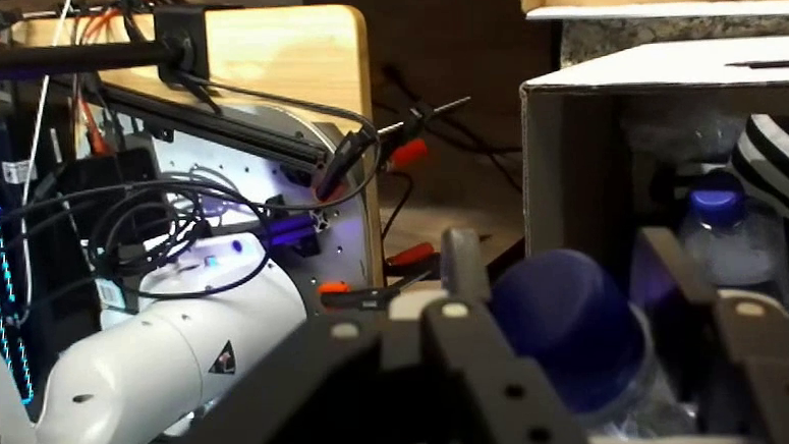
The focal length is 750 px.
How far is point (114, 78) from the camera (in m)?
0.90
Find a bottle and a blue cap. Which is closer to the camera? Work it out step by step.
Bottle: at (734, 237), depth ≈ 47.2 cm
Blue cap: at (562, 312), depth ≈ 15.2 cm
Compare the depths: 15.2 < 47.2
Closer: blue cap
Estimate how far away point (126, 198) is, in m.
0.88
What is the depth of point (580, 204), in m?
0.54
